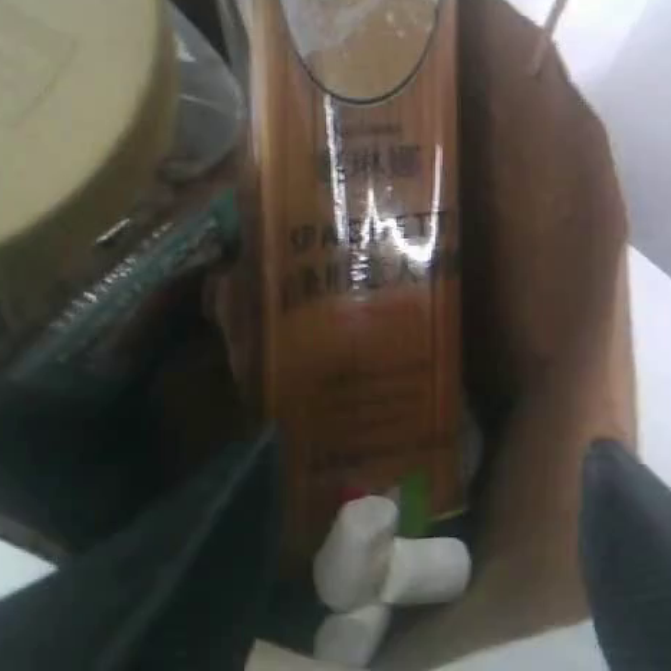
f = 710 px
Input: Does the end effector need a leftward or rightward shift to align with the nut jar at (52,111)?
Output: Left
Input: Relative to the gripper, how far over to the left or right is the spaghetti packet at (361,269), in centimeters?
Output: Left: 2.3 centimeters
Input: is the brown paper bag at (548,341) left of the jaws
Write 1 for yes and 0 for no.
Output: 0
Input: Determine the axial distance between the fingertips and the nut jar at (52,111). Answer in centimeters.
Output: About 3.0 centimeters
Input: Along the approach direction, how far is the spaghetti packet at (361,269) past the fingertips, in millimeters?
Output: About 115 millimeters
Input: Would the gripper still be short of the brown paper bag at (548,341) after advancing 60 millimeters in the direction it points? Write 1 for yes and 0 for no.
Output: 1
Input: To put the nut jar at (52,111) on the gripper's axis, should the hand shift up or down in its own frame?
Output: Up
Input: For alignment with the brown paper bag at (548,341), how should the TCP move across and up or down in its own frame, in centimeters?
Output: Right: 4.0 centimeters, down: 2.7 centimeters
